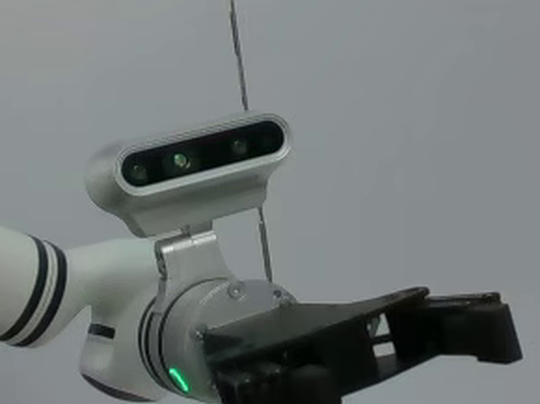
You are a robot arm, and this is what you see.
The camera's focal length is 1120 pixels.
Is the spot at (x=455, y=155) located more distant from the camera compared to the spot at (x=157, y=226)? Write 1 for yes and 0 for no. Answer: 1
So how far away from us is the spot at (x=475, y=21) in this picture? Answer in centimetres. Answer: about 91.2 centimetres
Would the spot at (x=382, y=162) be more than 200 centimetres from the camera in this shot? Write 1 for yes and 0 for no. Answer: 0
